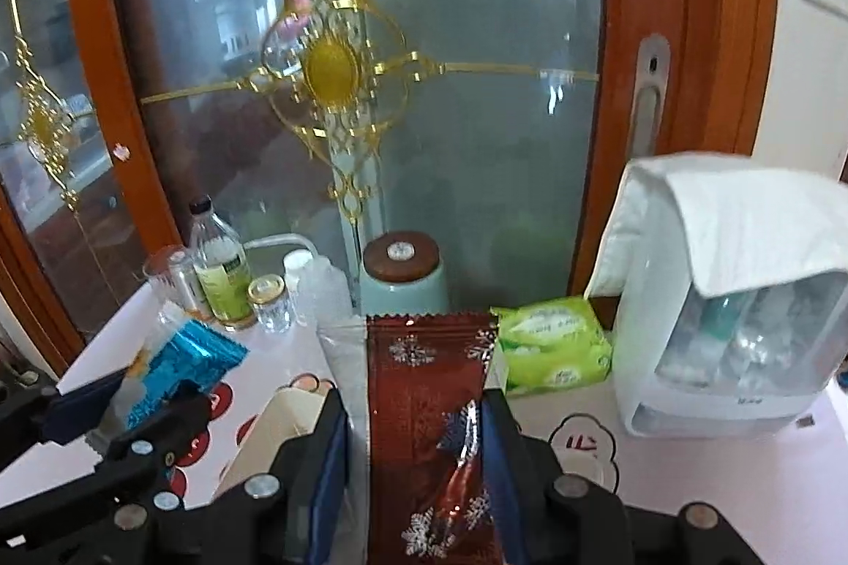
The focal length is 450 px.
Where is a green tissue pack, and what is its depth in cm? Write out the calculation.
Location: (552, 343)
Edge pixels: (547, 301), (560, 389)
Span in the image = sqrt((560 - 547)**2 + (389 - 301)**2) = 89 px
Real span ~ 10.3 cm
Distance = focal length * real span / span in the image = 450 * 10.3 / 89 = 52.1 cm
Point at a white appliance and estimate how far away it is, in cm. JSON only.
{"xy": [792, 258], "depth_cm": 25.6}
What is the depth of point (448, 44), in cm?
42.8
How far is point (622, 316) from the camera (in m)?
0.467
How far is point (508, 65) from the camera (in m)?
0.431
